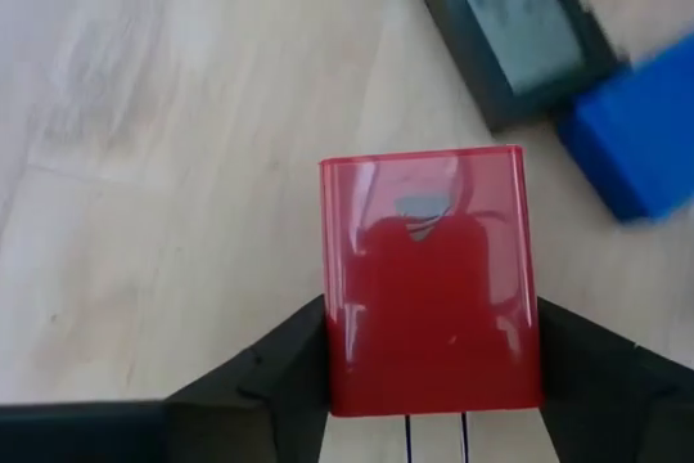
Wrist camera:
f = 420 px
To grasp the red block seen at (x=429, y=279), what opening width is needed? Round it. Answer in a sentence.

A gripper closing on the red block seen at (x=429, y=279) needs an opening of about 4 centimeters.

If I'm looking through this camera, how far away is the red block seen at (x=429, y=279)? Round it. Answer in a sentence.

From the viewpoint of this photo, the red block seen at (x=429, y=279) is 9 centimeters away.

